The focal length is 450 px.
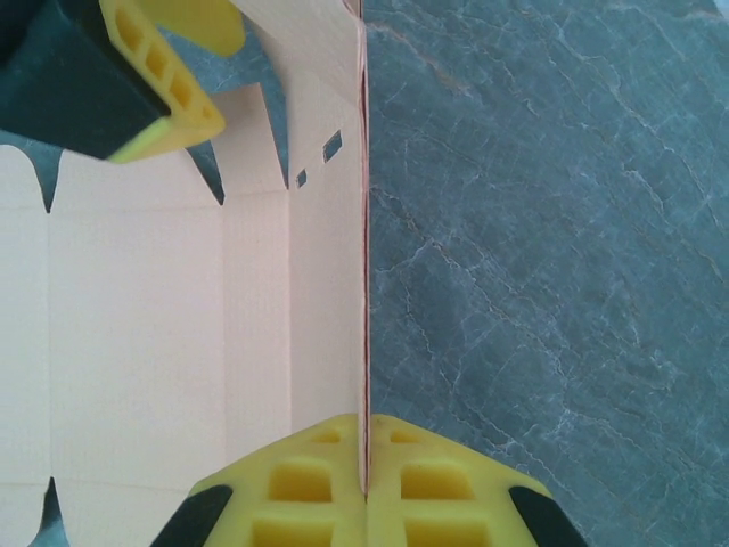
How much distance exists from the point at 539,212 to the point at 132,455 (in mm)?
290

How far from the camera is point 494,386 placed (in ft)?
0.95

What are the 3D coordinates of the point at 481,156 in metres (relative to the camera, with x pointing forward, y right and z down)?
(0.311, 0.079, -0.079)

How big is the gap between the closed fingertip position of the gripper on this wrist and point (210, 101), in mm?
129

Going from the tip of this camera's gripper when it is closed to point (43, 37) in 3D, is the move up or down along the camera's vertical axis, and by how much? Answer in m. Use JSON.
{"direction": "up", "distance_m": 0.093}

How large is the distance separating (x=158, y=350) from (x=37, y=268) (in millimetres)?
77

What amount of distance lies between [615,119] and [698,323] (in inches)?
6.40

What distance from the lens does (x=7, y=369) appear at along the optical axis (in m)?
0.23

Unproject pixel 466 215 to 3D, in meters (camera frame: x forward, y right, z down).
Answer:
(0.303, 0.066, -0.037)

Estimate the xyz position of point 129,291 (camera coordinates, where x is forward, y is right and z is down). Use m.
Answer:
(0.229, -0.124, 0.011)

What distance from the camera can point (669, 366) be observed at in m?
0.31

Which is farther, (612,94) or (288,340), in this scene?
(612,94)

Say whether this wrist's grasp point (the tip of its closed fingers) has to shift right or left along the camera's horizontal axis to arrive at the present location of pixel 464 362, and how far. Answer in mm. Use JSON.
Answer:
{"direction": "right", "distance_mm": 61}

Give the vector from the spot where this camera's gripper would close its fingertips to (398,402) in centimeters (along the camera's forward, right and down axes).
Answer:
(18.5, 1.8, 4.8)

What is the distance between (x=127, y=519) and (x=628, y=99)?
429mm

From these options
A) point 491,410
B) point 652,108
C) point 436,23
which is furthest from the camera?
point 652,108

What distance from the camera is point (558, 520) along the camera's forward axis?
0.186 feet

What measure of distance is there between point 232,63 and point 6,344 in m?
0.21

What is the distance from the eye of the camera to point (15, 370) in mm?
229

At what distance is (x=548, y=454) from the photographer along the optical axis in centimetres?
29.0

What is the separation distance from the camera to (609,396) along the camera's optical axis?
30.2cm

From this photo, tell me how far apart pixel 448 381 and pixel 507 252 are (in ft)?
0.32

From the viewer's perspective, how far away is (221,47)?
0.19 metres

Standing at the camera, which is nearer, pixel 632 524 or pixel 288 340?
pixel 288 340

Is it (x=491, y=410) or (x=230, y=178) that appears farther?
(x=491, y=410)

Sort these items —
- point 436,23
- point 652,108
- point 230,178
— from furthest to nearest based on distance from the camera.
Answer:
point 652,108
point 436,23
point 230,178

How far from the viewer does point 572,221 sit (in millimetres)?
316
